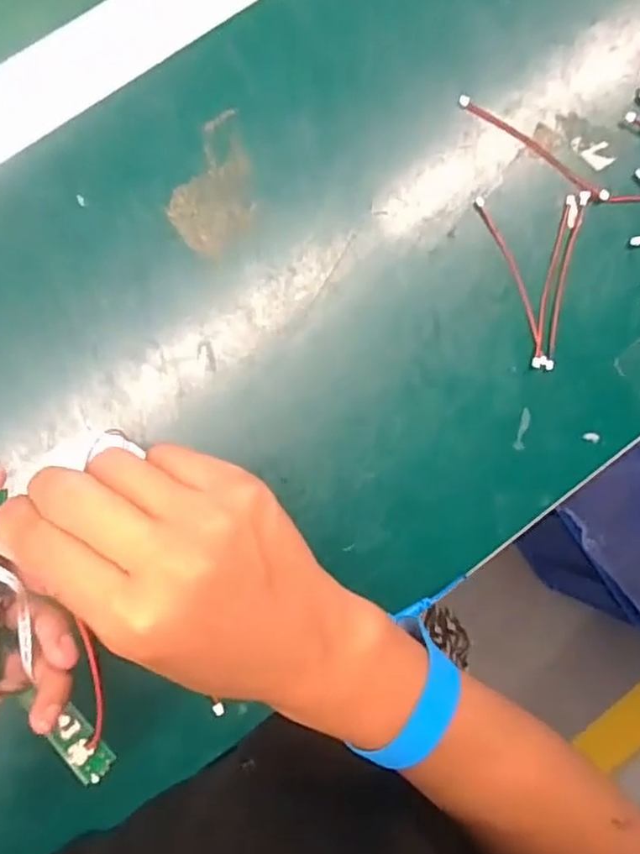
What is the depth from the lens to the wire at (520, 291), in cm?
40.8
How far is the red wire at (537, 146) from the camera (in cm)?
40.8
